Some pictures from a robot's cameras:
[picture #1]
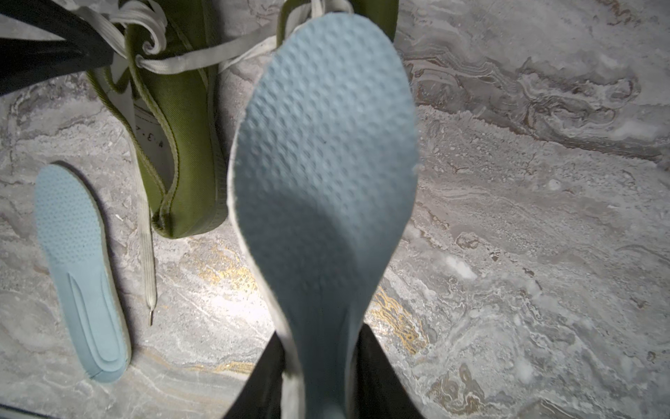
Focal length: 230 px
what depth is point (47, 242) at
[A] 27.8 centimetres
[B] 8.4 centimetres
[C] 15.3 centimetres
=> [A]
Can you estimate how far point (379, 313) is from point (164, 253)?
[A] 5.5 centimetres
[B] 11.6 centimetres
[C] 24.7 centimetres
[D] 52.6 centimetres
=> [C]
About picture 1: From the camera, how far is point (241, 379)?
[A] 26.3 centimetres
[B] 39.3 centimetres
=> [A]
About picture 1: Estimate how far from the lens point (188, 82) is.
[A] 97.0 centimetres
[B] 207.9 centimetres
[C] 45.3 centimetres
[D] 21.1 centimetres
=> [D]
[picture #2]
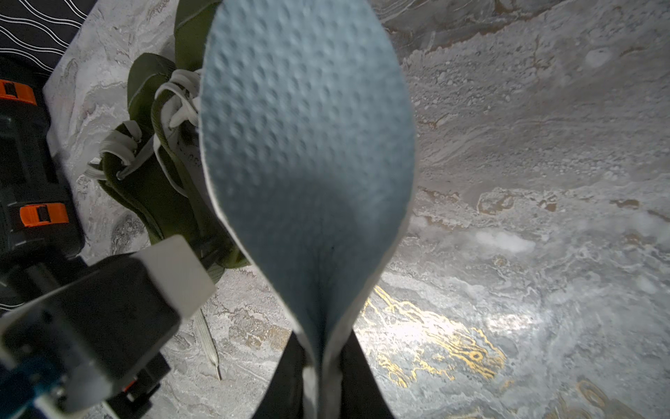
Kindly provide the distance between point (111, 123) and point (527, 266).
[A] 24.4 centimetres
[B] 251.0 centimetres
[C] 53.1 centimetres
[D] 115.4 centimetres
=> [C]
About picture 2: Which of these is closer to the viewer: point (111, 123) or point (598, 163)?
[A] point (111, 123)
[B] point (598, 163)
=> [B]
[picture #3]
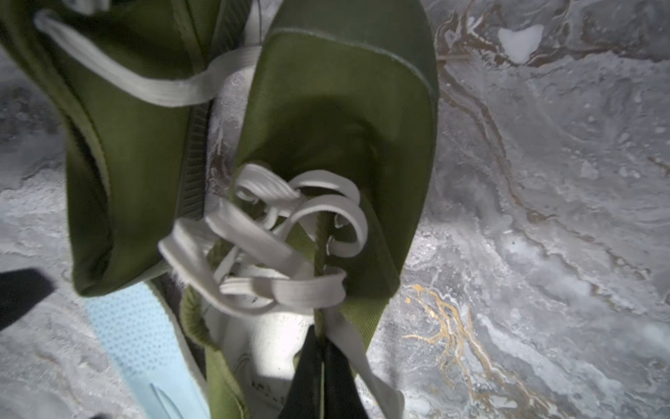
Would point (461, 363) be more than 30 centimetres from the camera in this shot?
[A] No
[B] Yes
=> [A]
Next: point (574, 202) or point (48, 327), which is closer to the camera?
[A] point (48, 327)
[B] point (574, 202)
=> [B]
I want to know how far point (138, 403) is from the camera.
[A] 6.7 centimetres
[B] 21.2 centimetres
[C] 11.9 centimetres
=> [B]
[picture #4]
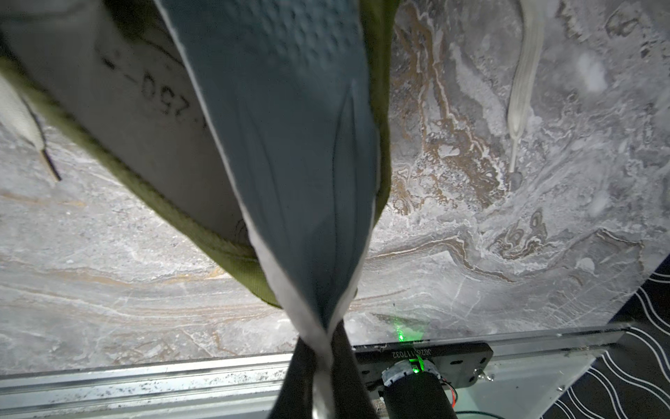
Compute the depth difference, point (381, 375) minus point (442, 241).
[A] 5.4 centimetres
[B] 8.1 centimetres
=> [A]
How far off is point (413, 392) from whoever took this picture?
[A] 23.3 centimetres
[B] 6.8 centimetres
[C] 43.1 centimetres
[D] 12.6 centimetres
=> [A]
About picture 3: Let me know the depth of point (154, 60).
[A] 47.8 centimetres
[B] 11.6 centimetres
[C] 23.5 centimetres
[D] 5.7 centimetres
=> [B]
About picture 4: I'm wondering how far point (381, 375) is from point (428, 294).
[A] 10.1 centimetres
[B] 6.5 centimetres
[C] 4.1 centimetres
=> [A]
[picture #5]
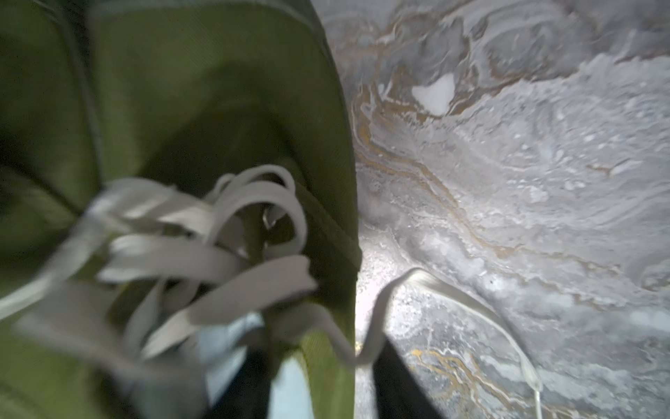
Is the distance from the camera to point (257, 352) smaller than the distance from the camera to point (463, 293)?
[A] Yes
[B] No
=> [A]
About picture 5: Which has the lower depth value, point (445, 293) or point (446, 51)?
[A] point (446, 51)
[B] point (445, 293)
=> [A]
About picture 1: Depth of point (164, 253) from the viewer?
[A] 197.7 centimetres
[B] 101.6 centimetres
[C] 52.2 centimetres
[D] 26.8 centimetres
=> [D]
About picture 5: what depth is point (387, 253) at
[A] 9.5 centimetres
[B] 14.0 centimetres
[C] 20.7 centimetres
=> [B]
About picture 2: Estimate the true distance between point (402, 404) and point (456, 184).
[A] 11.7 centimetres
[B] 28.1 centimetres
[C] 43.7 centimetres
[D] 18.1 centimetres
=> [D]
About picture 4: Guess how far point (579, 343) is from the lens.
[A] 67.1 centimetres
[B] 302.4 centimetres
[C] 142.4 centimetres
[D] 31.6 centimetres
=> [D]
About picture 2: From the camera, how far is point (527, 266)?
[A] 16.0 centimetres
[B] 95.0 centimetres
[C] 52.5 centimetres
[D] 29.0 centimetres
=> [A]
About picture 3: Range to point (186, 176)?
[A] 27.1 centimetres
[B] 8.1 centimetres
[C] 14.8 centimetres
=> [C]
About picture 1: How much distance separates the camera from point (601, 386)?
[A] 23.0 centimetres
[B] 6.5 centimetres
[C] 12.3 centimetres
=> [A]
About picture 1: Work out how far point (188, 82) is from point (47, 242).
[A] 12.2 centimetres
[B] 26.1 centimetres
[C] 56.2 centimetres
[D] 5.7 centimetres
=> [B]
